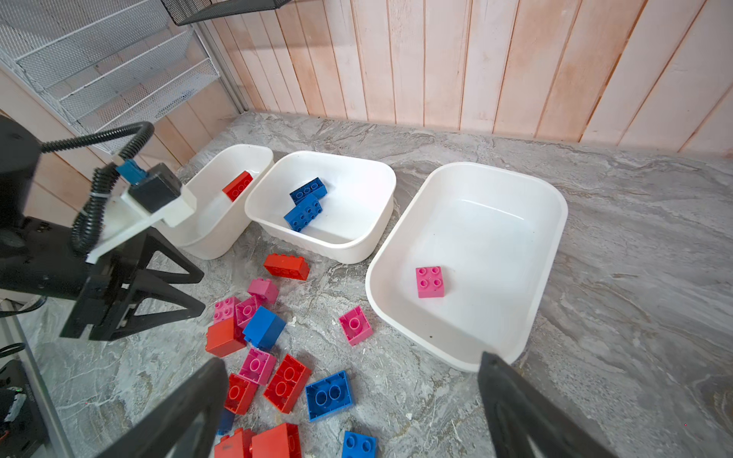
the lone pink brick at (355,325) distance to camera (centimeters)	32.4
closest between the point at (296,16) and the single pink square at (430,281)	single pink square at (430,281)
3D dist the point at (543,383) to the single pink square at (430,281) (centimeters)	14.0
closer to camera (the point at (389,171) vs the point at (271,420))	point at (271,420)
depth at the point at (462,434) (centimeters)	24.9
larger camera distance the point at (543,383) or the point at (159,116)	point at (159,116)
the point at (341,273) depth (centimeters)	38.9
est. distance the point at (159,116) to the lone pink brick at (355,325) (centimeters)	66.8
